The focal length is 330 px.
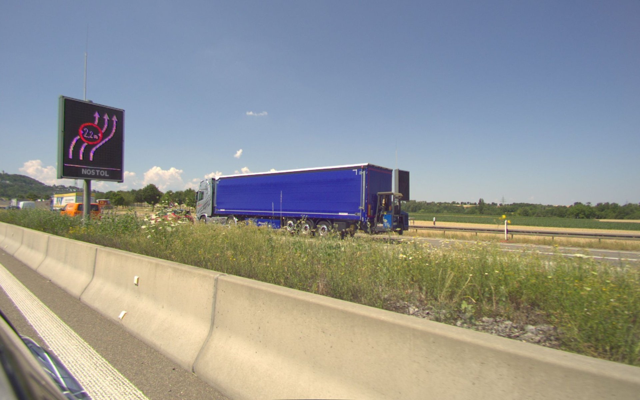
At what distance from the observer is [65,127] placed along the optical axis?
10.2m

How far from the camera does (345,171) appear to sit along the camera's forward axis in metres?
17.2

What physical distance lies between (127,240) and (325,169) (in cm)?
1193

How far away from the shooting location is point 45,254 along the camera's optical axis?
25.1ft

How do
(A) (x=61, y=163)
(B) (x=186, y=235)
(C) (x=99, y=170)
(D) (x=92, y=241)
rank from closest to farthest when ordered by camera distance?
1. (B) (x=186, y=235)
2. (D) (x=92, y=241)
3. (A) (x=61, y=163)
4. (C) (x=99, y=170)

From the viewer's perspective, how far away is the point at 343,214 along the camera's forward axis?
17370mm

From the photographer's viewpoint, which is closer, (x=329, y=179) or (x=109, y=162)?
(x=109, y=162)

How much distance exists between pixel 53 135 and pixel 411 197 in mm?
13481

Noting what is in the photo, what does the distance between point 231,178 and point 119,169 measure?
41.1 ft

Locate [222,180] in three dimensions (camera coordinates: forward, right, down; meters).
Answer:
(24.52, -6.83, -1.32)

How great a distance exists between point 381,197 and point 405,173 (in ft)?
9.17

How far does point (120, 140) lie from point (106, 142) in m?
0.41

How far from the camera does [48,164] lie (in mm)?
10022

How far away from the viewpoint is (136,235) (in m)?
8.07

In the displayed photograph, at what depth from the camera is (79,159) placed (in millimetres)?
10508

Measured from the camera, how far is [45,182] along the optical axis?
9.94m

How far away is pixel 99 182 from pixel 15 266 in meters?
3.59

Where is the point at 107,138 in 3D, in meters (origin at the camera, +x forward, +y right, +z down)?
(11.31, -7.07, -2.00)

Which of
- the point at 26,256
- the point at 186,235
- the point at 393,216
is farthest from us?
the point at 393,216

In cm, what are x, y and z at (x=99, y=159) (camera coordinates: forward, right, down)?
(1098, -712, -125)

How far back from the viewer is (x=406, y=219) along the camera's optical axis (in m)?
15.3

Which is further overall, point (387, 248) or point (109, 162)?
point (387, 248)

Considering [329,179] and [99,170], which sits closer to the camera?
[99,170]
